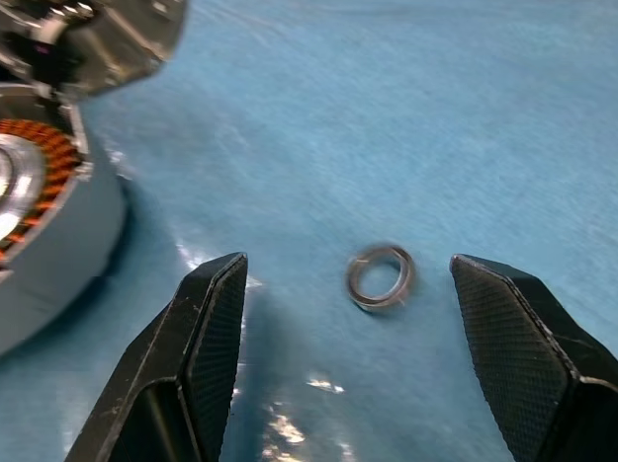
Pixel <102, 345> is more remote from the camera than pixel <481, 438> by 2.1 cm.
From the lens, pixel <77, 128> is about 11.7 cm away.
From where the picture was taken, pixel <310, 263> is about 12.1 cm away.
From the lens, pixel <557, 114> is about 15.2 cm away.
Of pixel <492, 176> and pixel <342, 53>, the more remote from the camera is pixel <342, 53>.
